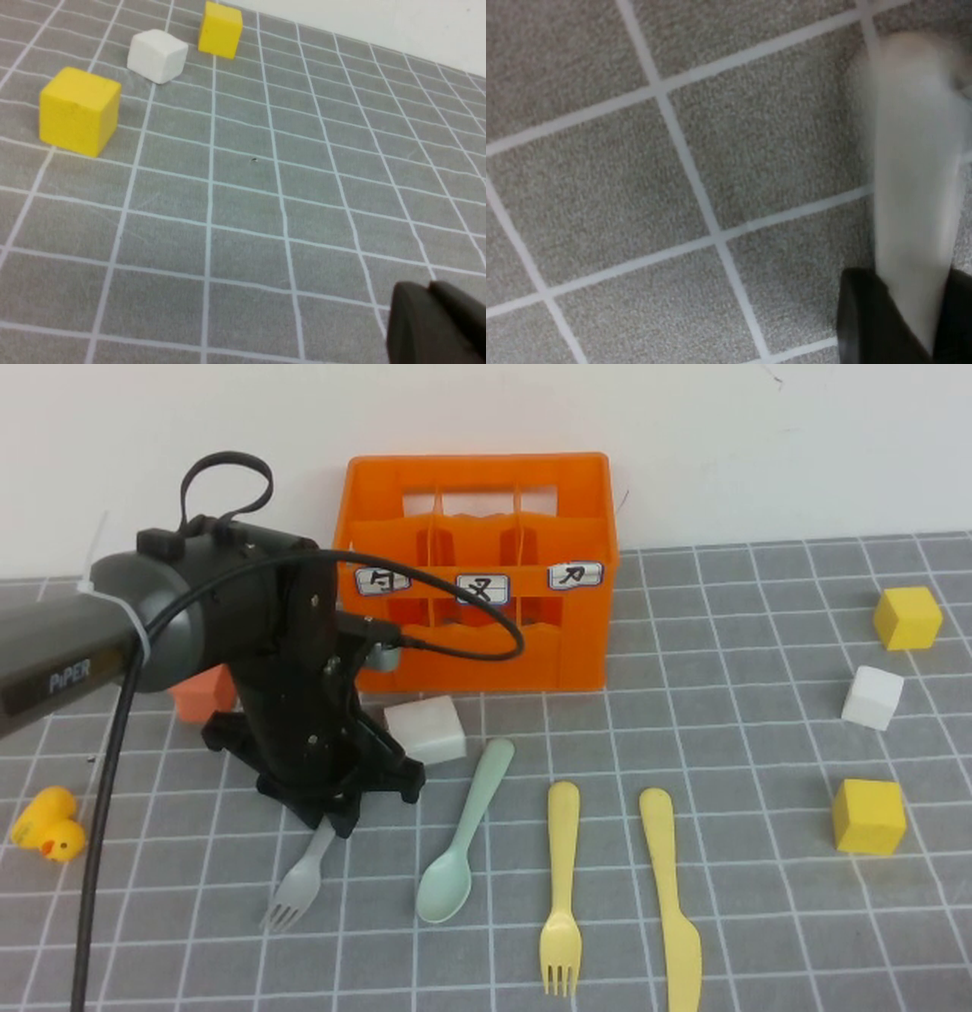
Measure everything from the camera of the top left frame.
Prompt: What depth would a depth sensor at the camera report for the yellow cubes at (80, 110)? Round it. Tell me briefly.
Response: From the viewpoint of this photo, the yellow cubes at (80, 110) is 9 inches away.

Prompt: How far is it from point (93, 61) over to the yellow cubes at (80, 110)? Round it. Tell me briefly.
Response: Between point (93, 61) and the yellow cubes at (80, 110), the distance is 4 inches.

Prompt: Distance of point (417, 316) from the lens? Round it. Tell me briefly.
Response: Relative to the camera, point (417, 316) sits at a depth of 4 inches.

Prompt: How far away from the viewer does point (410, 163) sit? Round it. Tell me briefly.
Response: The z-distance from the camera to point (410, 163) is 14 inches.

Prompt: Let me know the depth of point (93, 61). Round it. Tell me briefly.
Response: In camera coordinates, point (93, 61) has a depth of 13 inches.

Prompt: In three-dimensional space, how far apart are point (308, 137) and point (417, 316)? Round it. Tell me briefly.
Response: The direct distance between point (308, 137) and point (417, 316) works out to 10 inches.

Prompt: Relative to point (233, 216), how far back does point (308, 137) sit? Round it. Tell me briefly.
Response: With point (233, 216) set to zero depth, point (308, 137) sits at 3 inches.

